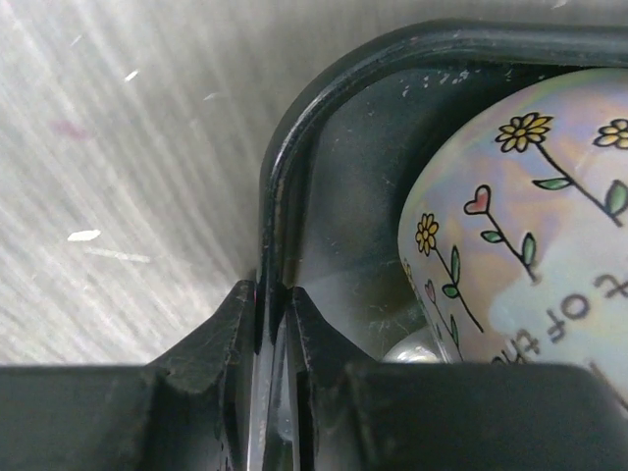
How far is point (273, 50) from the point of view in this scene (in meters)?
0.100

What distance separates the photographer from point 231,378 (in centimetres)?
7.6

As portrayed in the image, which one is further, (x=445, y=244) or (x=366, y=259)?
(x=366, y=259)

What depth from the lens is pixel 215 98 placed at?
0.346 ft

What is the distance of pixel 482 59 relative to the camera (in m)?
0.111

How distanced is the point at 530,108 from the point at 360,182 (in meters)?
0.048

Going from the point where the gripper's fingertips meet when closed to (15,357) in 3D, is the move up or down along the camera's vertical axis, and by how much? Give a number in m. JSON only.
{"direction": "down", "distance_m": 0.029}

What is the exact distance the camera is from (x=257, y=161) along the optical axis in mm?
119

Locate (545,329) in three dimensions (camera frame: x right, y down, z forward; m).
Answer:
(0.041, 0.017, 0.079)

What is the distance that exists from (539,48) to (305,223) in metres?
0.077

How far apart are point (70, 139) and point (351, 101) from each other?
74 mm

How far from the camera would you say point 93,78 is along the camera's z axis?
0.096 meters

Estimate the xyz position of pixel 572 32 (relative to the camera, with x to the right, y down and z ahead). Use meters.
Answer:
(0.063, -0.049, 0.109)

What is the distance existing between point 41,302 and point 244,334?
88 mm

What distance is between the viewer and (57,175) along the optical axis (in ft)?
0.363

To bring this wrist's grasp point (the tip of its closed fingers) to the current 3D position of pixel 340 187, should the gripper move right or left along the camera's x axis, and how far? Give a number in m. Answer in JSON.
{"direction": "right", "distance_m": 0.023}

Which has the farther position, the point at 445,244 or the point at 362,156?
the point at 362,156

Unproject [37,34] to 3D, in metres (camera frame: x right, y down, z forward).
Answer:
(-0.061, -0.044, 0.088)

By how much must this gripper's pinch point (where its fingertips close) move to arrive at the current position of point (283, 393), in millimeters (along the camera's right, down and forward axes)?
(3, 43, 19)

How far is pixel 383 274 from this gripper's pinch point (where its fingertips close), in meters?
0.042

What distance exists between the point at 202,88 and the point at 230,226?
45mm

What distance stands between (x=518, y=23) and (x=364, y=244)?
7.5cm

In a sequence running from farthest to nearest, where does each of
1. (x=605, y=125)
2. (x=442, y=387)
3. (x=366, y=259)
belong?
(x=366, y=259) → (x=605, y=125) → (x=442, y=387)

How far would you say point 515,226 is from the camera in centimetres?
8.9

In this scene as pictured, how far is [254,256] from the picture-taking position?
143 millimetres

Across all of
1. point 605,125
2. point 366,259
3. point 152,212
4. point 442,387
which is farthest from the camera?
point 366,259

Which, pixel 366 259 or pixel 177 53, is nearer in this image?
pixel 177 53
